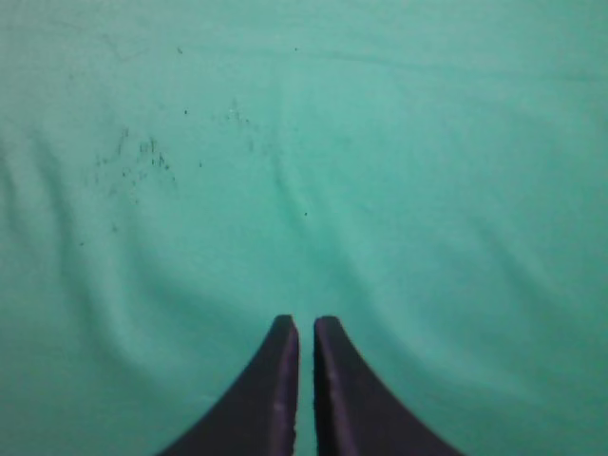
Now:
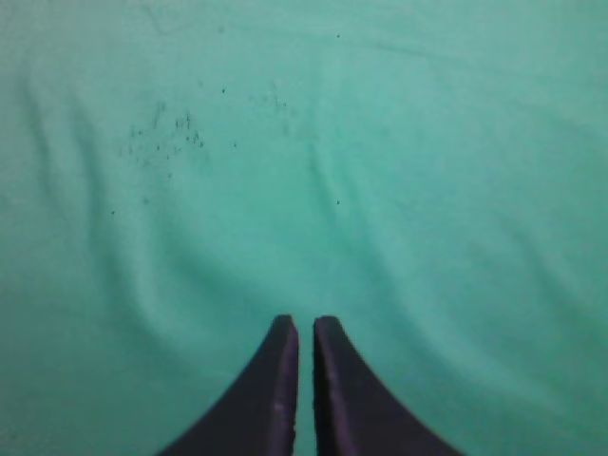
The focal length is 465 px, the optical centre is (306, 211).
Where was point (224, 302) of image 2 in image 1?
[199, 324]
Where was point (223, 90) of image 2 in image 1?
[185, 112]
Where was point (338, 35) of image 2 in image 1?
[296, 48]
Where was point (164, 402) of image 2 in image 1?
[145, 430]
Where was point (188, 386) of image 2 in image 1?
[167, 411]
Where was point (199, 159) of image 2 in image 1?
[166, 182]
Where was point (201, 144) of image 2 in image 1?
[167, 167]
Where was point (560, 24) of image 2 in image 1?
[512, 19]
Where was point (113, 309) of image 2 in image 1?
[88, 340]
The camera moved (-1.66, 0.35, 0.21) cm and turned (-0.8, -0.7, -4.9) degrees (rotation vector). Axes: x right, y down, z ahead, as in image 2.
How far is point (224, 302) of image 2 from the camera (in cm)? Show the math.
Match in image 1: (199, 324)
Lens distortion: small
Without the rotation = (199, 324) rotated by (0.8, 0.7, 4.9) degrees = (196, 308)
Shift in x = 196 - 224 = -28 px
Pixels from centre = 196 - 306 = -110 px
Depth = (focal length · move right - pixels from centre · move ahead) / shift = (465 · (-1.66) - (-110) · 0.21) / (-28) = (-771.9 - (-23.1)) / (-28) = -748.8 / (-28) = 26.7 cm
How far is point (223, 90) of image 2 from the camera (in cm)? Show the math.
Match in image 1: (185, 112)
Lens distortion: small
Without the rotation = (185, 112) rotated by (0.8, 0.7, 4.9) degrees = (200, 96)
Shift in x = 200 - 223 = -23 px
Pixels from centre = 200 - 306 = -106 px
Depth = (focal length · move right - pixels from centre · move ahead) / shift = (465 · (-1.66) - (-106) · 0.21) / (-23) = (-771.9 - (-22.26)) / (-23) = -749.64 / (-23) = 32.6 cm
